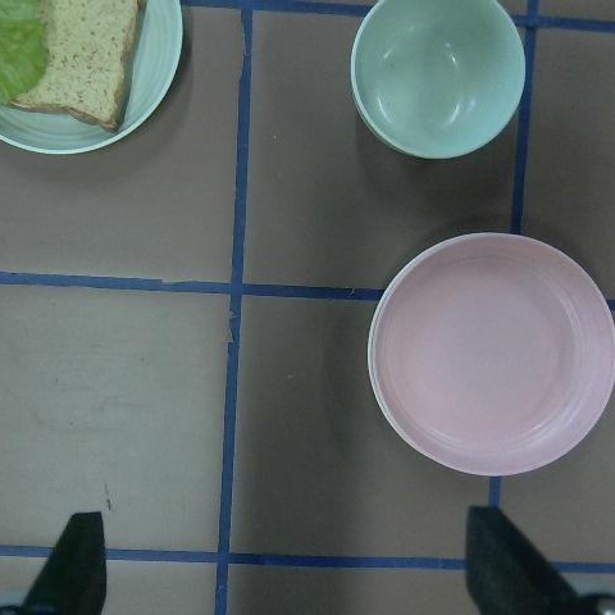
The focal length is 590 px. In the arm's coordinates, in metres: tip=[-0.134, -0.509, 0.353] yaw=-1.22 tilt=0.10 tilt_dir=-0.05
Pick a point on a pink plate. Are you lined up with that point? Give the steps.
Pink plate: at (492, 338)
Going straight down, the gripper lands at: (236, 368)
Error right in the picture ≈ 0.221 m
Error up in the picture ≈ 0.021 m
Picture right, in the arm's axes = (cos(yaw), sin(yaw)) = (cos(-1.22), sin(-1.22)) = (0.344, -0.939)
Picture up, in the arm's axes = (-sin(yaw), cos(yaw)) = (0.939, 0.344)
Move = error right × picture right + error up × picture up = 0.221 × (0.344, -0.939) + 0.021 × (0.939, 0.344) = (0.096, -0.200) m
New position = tip + move = (-0.134, -0.509) + (0.096, -0.200) = (-0.038, -0.709) m
Distance to move = √(0.096² + (-0.200)²) = 0.222 m
Lined up (within 0.02 m)? 0.222 ≥ 0.02, so no
